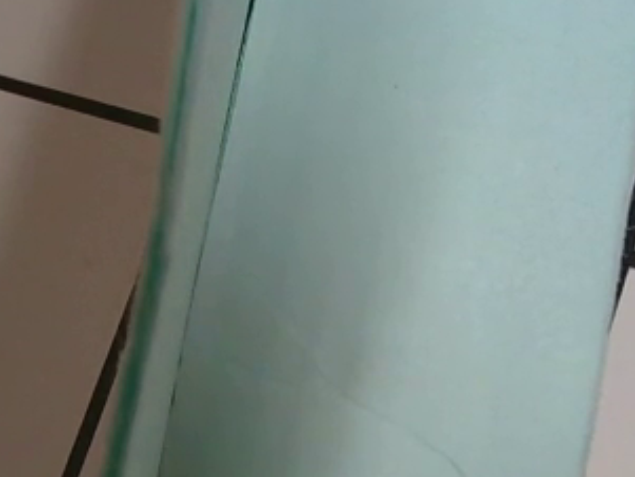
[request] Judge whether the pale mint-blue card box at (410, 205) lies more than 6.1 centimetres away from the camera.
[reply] yes
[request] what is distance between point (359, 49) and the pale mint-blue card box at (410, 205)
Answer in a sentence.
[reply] As the crow flies, point (359, 49) to the pale mint-blue card box at (410, 205) is 1.5 centimetres.
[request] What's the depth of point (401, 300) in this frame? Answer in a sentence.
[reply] The distance between the lens and point (401, 300) is 7.6 centimetres.
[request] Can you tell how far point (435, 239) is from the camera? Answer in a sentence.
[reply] Seen from the camera, point (435, 239) lies at a depth of 7.7 centimetres.
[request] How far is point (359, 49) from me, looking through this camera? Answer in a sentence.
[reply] The camera is separated from point (359, 49) by 7.9 centimetres.
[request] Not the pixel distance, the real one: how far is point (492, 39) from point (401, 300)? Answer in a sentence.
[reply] The distance from point (492, 39) to point (401, 300) is 2.7 centimetres.
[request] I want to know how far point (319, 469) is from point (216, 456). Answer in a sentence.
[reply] The distance separating point (319, 469) and point (216, 456) is roughly 0.9 centimetres.
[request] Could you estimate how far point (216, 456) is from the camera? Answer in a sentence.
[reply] Point (216, 456) sits 7.1 centimetres from the camera.
